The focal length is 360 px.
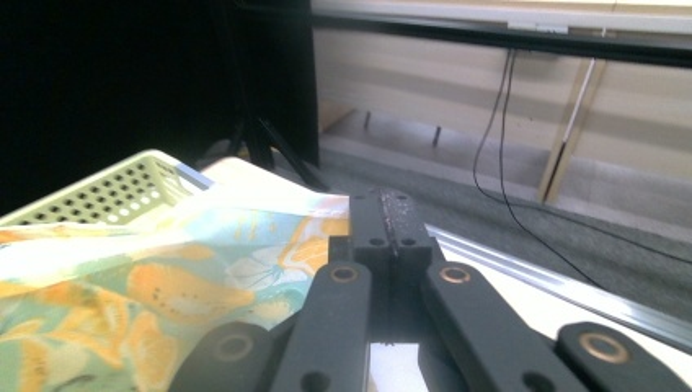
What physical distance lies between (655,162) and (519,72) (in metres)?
0.503

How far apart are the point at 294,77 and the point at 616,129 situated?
3.537 ft

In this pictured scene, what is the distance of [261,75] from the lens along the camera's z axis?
4.293 ft

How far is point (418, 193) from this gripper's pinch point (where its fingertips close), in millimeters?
1448

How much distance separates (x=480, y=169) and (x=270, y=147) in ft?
3.082

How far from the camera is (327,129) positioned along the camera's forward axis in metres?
2.028

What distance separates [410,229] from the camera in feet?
0.298

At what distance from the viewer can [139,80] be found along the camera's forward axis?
3.371 feet

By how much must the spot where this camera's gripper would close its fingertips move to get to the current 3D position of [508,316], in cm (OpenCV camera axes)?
(1.8, 1.2, -5.3)

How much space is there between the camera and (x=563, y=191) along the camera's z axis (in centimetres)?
143.3

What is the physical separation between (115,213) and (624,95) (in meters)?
1.325

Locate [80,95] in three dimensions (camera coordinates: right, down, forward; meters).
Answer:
(-0.678, -0.260, 0.902)

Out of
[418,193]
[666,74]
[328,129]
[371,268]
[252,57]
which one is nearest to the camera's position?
[371,268]

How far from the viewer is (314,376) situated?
5.0 cm

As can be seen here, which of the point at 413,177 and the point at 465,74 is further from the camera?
the point at 413,177

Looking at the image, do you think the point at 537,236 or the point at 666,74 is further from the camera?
the point at 537,236

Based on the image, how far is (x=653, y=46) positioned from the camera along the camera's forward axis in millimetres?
635

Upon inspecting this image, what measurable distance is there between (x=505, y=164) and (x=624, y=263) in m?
0.611

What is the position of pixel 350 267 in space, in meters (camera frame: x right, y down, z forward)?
(0.001, 0.015, 0.073)

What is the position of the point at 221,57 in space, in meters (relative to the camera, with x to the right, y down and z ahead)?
(-0.441, -0.496, 1.261)

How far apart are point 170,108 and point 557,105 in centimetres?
127.1

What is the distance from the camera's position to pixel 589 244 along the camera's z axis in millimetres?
1232

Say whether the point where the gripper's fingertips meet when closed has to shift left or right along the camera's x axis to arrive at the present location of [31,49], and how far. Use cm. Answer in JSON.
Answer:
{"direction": "left", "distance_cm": 71.2}

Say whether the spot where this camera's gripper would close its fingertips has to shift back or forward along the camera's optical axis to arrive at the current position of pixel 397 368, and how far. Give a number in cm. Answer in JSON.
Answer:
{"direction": "forward", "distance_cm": 16.8}

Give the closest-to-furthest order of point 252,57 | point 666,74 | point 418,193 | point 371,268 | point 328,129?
point 371,268 < point 666,74 < point 252,57 < point 418,193 < point 328,129

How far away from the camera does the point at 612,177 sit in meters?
1.461

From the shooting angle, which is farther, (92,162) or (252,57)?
(252,57)
